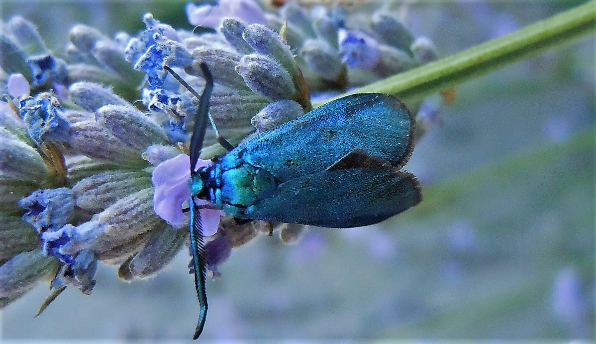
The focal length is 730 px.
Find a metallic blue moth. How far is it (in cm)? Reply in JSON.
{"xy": [308, 171], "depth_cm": 4.2}
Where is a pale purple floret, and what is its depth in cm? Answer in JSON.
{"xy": [179, 193], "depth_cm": 4.1}
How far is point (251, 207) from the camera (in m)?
0.041
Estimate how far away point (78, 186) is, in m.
0.040
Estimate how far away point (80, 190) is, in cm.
4.0
